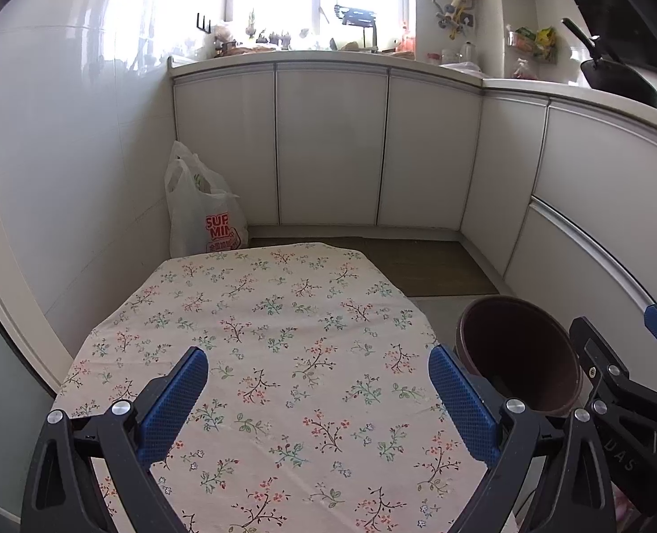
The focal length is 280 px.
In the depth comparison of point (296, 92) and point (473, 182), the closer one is point (296, 92).
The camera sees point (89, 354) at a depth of 31.6 cm.
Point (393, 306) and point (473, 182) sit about 86.1 cm from each other.
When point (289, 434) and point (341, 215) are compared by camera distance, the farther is point (341, 215).
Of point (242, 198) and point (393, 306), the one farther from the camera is point (242, 198).
